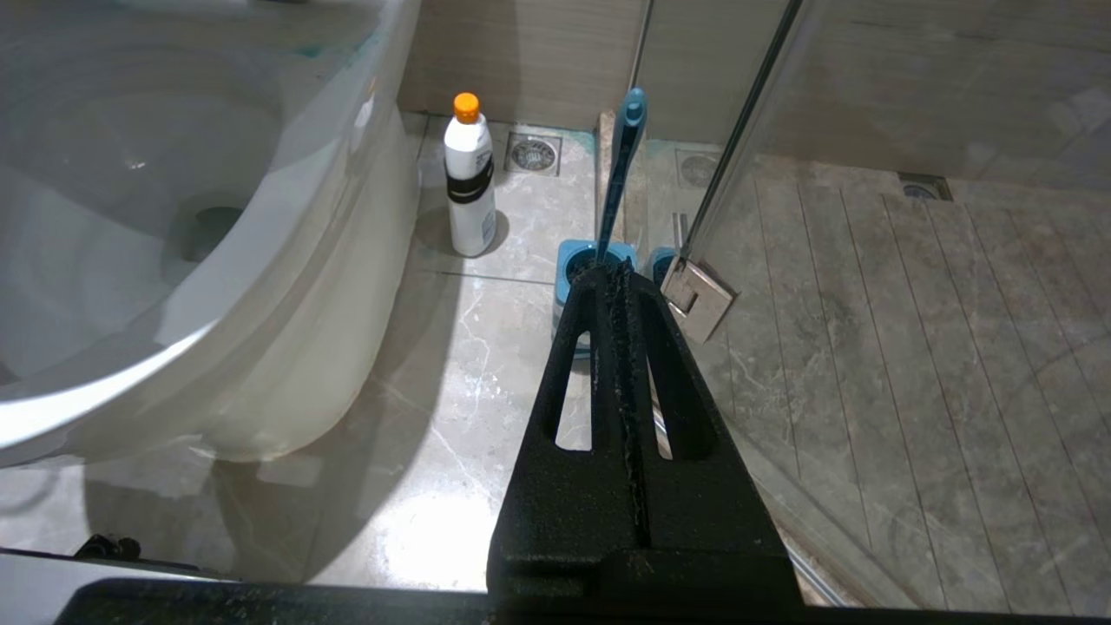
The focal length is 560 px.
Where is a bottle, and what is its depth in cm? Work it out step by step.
Location: (469, 177)
Edges: (445, 175), (493, 173)
Span in the image = √((493 − 445)² + (175 − 173)²) = 48 px
Real span ≈ 6.8 cm
Depth = focal length × real span / span in the image = 560 × 6.8 / 48 = 79.3 cm
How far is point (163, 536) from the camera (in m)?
0.674
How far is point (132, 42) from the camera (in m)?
0.543
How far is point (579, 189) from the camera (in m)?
1.023
